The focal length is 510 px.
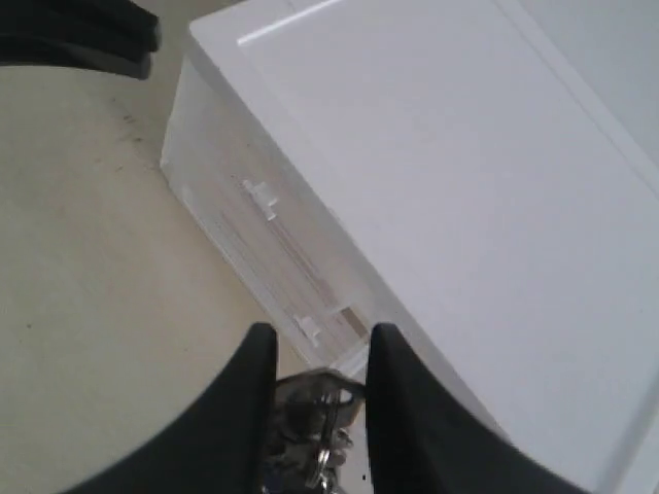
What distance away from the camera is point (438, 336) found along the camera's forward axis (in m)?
0.264

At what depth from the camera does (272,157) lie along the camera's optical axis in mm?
278

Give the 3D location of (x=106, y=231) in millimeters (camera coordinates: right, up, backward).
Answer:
(-194, -3, -447)

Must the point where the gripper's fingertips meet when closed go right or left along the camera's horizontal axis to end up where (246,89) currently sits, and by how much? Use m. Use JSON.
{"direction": "left", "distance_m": 0.043}

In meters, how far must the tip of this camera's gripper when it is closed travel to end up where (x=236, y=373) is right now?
0.033

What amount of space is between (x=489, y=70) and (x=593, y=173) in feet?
0.329

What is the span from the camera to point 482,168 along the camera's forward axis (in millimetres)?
318

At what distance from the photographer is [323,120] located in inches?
11.29

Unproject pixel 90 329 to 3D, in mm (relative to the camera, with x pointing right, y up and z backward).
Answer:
(-194, -83, -416)

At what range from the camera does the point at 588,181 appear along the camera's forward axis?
1.137 feet

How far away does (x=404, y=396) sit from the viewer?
8.5 cm

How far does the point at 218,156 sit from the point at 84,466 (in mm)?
254

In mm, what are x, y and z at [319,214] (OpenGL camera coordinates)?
(-5, 7, -275)

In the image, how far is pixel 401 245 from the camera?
276mm

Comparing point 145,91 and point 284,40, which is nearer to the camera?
point 284,40

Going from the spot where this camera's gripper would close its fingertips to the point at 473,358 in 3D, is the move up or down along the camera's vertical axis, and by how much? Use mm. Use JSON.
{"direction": "down", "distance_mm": 37}

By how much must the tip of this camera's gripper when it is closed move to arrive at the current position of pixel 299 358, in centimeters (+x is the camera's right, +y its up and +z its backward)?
(-2.6, -8.9, -34.9)

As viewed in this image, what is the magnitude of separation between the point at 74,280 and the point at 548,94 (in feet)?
1.300

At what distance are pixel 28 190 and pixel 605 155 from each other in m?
0.456

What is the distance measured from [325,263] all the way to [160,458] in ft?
0.803

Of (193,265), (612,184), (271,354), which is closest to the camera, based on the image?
(271,354)

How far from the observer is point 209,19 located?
27.9 centimetres

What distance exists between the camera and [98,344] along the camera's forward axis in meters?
0.415

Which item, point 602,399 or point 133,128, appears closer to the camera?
point 602,399

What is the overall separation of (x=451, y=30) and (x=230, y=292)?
0.947 ft

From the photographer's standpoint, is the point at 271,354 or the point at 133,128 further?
the point at 133,128

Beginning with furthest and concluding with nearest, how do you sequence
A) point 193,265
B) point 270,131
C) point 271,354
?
point 193,265, point 270,131, point 271,354
